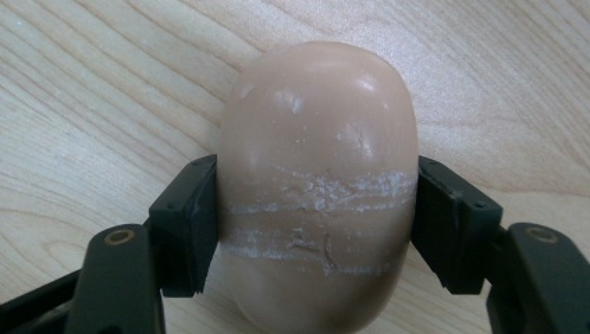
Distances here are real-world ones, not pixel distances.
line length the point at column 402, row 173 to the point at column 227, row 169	4.4 centimeters
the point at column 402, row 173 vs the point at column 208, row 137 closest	the point at column 402, row 173
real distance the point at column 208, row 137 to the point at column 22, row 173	6.7 centimeters
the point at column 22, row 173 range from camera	10.5 centimeters
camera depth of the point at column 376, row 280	7.9 centimeters
